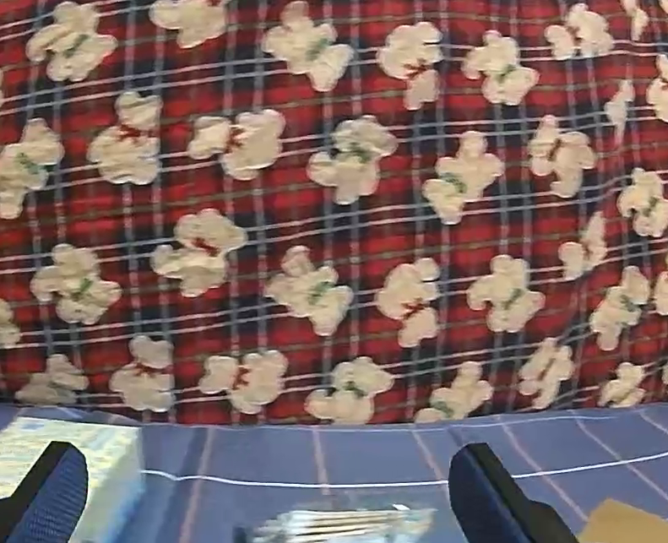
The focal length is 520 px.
Where along the depth axis is the point at (518, 495), counting from the camera? Roughly is fine. Use a full sentence.
Answer:
The z-distance from the camera to the point at (518, 495) is 4 inches.
Say whether the point at (491, 167) is located less than 40 inches from the camera that shot this. Reply YES or NO.
Answer:
YES.
From the camera's point of view, is the point at (458, 254) or the point at (305, 23) farther away? Use a full sentence.
Answer:
Of the two, the point at (305, 23) and the point at (458, 254), the farther is the point at (458, 254).
what is distance of the point at (496, 386) to the camera
Roughly is fine. Use a full sentence.
Answer:
The picture puts the point at (496, 386) at a depth of 19 inches.
